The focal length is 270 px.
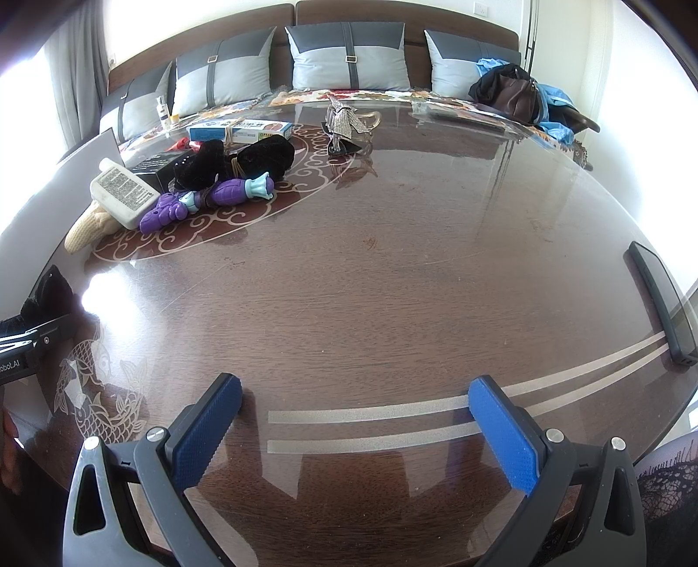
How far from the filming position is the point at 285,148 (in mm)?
209

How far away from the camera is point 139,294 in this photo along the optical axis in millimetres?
149

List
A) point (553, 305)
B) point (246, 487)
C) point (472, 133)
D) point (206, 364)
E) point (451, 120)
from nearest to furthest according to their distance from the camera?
1. point (246, 487)
2. point (206, 364)
3. point (553, 305)
4. point (472, 133)
5. point (451, 120)

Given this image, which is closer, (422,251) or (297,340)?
(297,340)

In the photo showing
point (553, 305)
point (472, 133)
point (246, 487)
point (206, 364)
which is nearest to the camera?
point (246, 487)

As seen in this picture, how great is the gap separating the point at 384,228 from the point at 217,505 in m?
0.19

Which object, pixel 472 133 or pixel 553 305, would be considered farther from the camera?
pixel 472 133

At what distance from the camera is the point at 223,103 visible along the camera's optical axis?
918 millimetres

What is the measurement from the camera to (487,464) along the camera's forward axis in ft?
0.30

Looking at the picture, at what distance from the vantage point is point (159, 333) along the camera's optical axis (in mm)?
131

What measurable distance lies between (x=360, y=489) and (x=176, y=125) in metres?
1.37

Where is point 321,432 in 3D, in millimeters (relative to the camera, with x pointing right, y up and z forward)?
(-13, -56, 103)

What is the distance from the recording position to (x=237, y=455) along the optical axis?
0.10m

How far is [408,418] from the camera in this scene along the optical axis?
10.7cm

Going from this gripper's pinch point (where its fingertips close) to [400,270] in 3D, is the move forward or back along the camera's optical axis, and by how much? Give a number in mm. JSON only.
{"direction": "forward", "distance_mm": 30}

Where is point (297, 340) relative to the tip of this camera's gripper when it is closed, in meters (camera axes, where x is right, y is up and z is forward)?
(-0.029, 0.016, 0.002)

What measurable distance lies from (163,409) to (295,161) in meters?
0.26

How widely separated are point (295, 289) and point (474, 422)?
0.12 m

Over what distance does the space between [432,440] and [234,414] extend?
0.09 m

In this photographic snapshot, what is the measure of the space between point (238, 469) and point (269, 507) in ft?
0.07

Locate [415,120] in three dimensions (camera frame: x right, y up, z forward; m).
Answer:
(0.108, 0.312, 0.383)

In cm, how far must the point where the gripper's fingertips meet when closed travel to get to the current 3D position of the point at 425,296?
5.8

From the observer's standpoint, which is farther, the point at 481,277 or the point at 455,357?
the point at 481,277

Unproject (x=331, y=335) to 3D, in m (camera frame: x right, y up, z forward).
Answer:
(-0.011, -0.018, 0.133)

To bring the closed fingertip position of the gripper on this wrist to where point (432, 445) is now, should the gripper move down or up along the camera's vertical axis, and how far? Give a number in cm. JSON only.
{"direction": "down", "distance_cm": 2.5}

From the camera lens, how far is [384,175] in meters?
0.24

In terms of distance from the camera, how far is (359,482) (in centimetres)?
9.0
